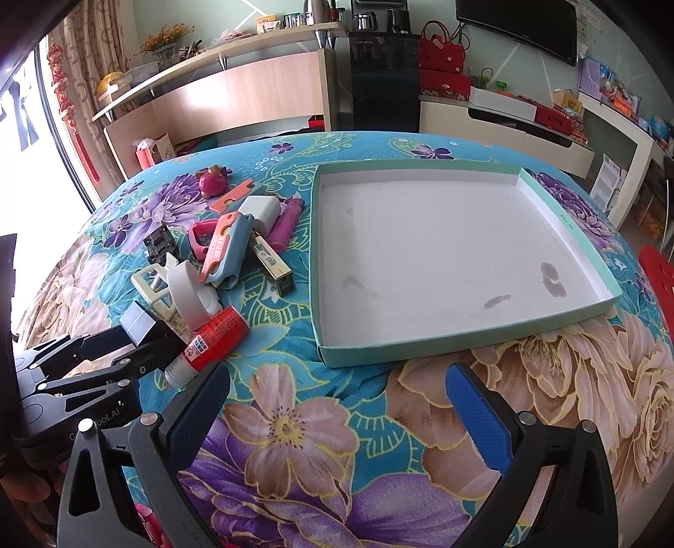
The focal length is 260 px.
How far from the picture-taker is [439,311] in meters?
0.18

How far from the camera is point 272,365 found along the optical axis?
0.17 m

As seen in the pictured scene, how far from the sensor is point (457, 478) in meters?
0.11

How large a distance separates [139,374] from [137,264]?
0.657ft

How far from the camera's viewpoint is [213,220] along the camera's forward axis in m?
0.26

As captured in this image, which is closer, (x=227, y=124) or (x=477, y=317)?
(x=477, y=317)

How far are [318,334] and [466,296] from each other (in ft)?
0.40

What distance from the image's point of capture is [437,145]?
36.1 cm

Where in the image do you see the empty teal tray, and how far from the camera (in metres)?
(463,341), 0.146 metres

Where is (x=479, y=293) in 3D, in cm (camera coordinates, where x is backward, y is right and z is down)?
(-18.7, 11.6, 0.3)

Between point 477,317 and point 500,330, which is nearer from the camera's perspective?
point 500,330

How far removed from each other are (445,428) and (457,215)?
0.703 ft

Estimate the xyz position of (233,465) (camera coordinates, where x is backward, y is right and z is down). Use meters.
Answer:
(-0.124, -0.063, 0.109)

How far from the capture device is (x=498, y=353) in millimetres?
155

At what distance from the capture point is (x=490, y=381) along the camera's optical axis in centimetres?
14.4

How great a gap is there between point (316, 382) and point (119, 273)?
291 mm

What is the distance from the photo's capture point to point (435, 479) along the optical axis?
11.1 centimetres

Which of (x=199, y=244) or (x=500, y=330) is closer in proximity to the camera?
(x=500, y=330)
